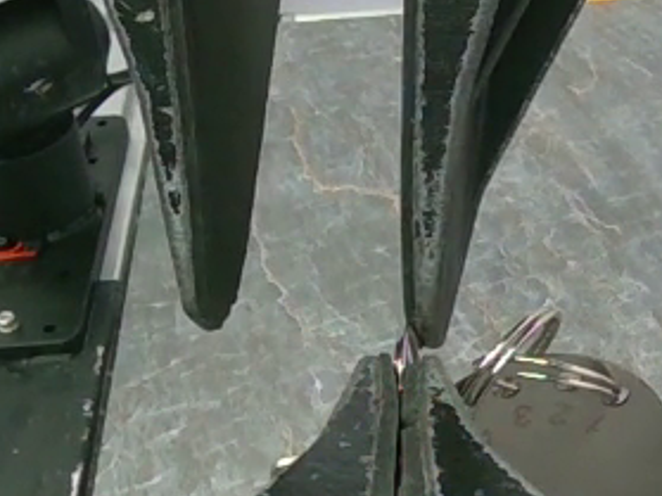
Depth estimate for the point at (157, 378), please. Measure in inches. -> Roughly 19.2 in
between the point at (15, 418) and the point at (221, 81) which is further from camera -> The point at (15, 418)
Kindly provide the distance between the point at (157, 378) and the point at (468, 70). Measure in inches. -> Roughly 14.6 in
Camera distance of the point at (423, 219) (inches)? -> Roughly 5.9 in
How far does the point at (423, 219) sit from the point at (485, 309) (inches)? -> Roughly 14.2 in
The point at (198, 293) vs the point at (485, 309), which is nearer the lens? -> The point at (198, 293)
